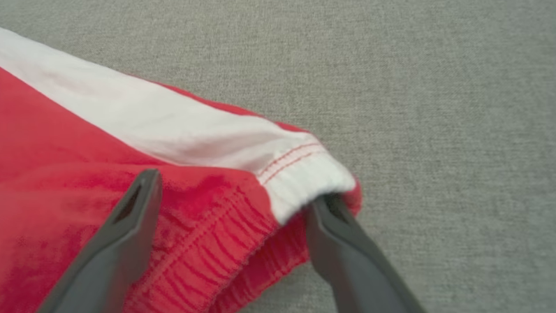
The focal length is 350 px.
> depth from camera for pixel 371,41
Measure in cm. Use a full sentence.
Pixel 371,41 lies at roughly 19.1 centimetres from the camera.
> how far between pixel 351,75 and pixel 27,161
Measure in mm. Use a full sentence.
A straight line from pixel 351,75 to pixel 27,161 would be 163 millimetres long.
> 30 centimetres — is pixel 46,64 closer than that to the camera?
Yep.
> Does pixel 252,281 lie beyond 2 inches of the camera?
Yep.
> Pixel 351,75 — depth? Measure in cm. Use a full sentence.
Measured from the camera, pixel 351,75 is 17.8 centimetres away.
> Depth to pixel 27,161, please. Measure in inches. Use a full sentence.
The range from the camera to pixel 27,161 is 5.7 inches.
